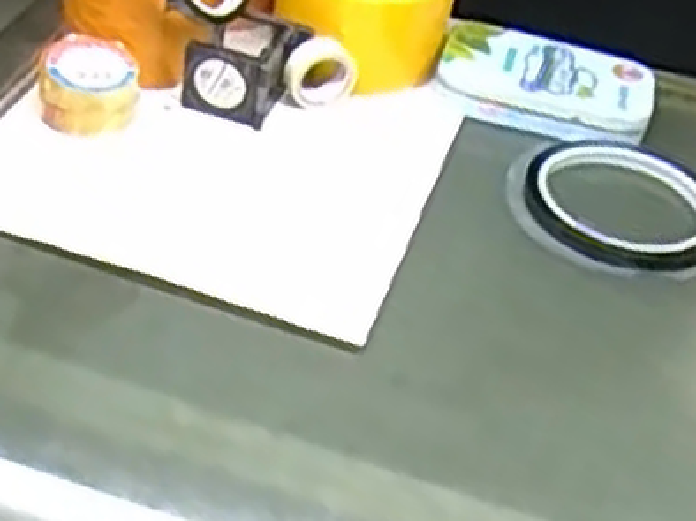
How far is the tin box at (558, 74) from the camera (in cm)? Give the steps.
Opposite edges: (438, 60), (653, 114)
True size ≈ 11.6 cm
Size in the image = sqrt((653 - 438)^2 + (114 - 60)^2) = 222 px
Focal length ≈ 1290 px
Distance from the camera = focal length * true size / size in the image = 1290 * 11.6 / 222 = 67.4 cm
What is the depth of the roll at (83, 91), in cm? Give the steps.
Opposite edges: (87, 35), (88, 137)
True size ≈ 5.1 cm
Size in the image = sqrt((88 - 87)^2 + (137 - 35)^2) = 102 px
Distance from the camera = focal length * true size / size in the image = 1290 * 5.1 / 102 = 64.5 cm
